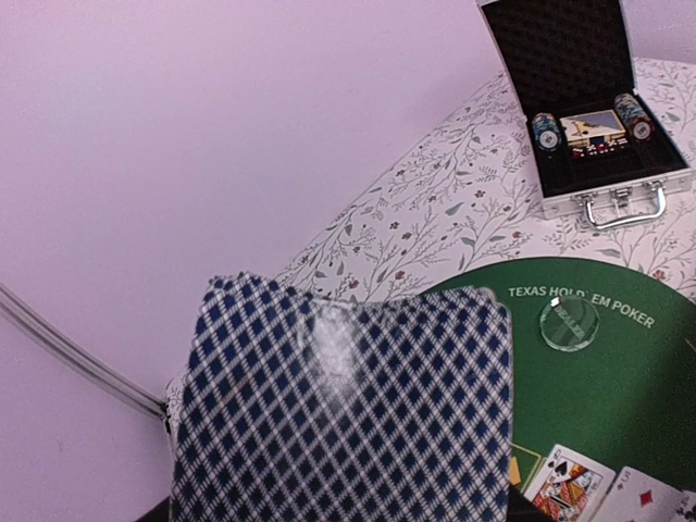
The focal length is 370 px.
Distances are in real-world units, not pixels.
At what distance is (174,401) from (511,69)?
77.5 cm

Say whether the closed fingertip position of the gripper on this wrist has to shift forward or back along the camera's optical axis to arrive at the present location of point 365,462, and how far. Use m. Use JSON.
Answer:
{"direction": "back", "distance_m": 0.038}

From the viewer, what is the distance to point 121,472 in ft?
1.364

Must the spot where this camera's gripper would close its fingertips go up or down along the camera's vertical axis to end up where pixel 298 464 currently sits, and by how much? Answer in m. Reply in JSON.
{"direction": "up", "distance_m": 0.016}

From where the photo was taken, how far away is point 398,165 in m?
0.695

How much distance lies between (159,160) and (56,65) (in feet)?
0.748

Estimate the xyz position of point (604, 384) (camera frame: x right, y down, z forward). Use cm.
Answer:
(22.7, 11.2, 25.8)

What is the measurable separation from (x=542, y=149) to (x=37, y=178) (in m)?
0.745

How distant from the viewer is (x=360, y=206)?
673 mm

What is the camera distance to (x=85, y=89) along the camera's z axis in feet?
1.345

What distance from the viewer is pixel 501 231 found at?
0.449 metres

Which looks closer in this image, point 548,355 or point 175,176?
point 548,355

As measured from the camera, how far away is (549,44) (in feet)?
1.347

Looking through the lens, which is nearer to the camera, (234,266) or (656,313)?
(656,313)

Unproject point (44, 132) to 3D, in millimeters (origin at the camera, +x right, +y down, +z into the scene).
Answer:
(-440, -182, 397)

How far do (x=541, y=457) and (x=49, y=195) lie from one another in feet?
2.255

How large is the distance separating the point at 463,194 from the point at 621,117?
0.277 meters

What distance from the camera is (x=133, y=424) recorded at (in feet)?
1.750

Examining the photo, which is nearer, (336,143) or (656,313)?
(656,313)

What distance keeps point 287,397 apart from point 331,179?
2.036 feet

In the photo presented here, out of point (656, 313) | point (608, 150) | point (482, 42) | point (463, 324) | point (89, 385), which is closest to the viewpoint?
point (463, 324)

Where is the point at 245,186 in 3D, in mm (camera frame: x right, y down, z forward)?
(-164, -115, 588)

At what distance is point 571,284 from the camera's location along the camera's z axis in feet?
1.119

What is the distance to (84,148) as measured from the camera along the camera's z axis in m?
0.439

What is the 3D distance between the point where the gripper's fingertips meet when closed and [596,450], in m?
0.267

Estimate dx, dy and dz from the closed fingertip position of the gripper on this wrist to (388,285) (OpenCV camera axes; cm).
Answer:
(5.9, -1.3, 40.4)

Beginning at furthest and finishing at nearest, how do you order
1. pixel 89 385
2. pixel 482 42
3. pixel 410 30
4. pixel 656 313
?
1. pixel 482 42
2. pixel 410 30
3. pixel 89 385
4. pixel 656 313
